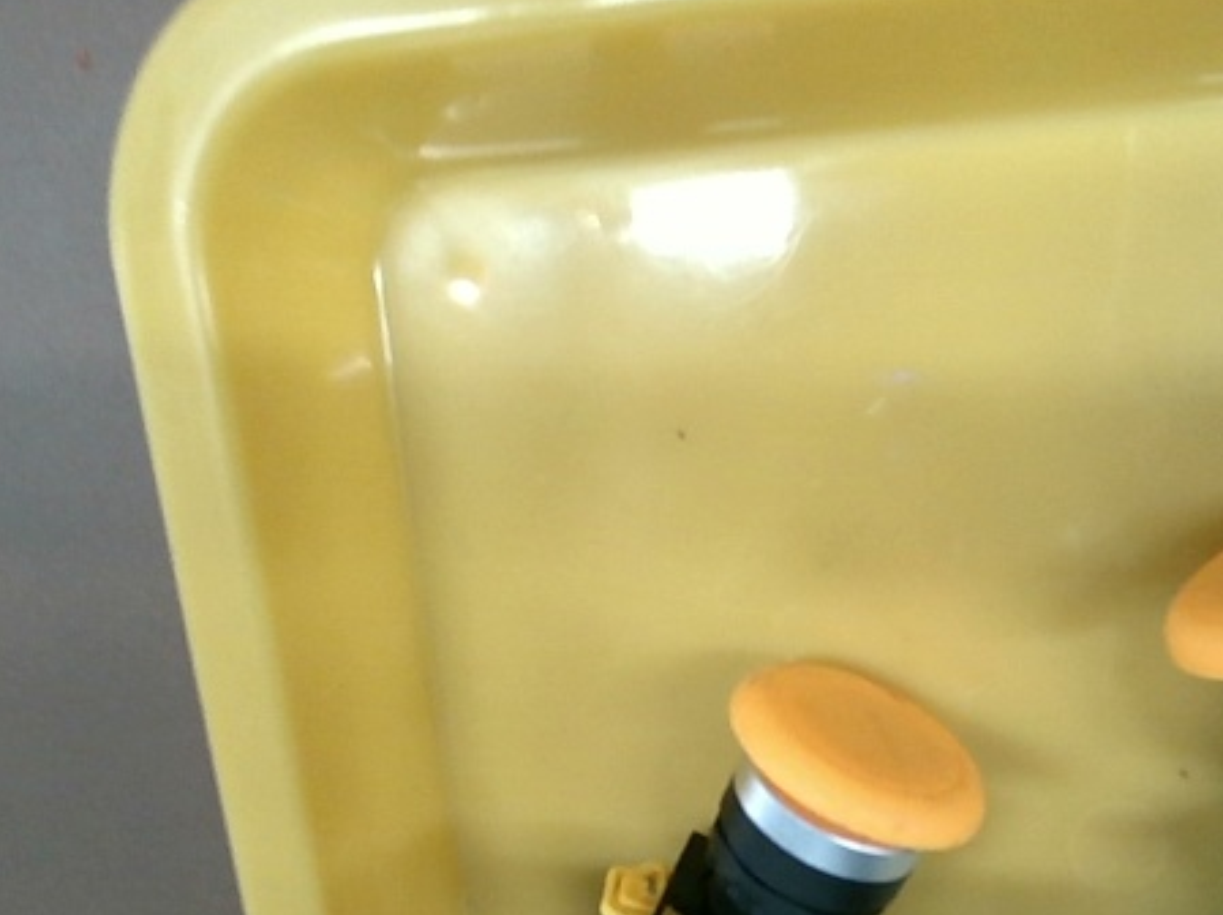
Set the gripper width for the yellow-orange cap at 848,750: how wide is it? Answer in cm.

Just about 3.9 centimeters.

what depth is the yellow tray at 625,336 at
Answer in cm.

About 16.1 centimeters from the camera.

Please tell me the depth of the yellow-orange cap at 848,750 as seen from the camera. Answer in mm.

146 millimeters.

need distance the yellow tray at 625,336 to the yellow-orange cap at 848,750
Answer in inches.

The distance is about 2.8 inches.

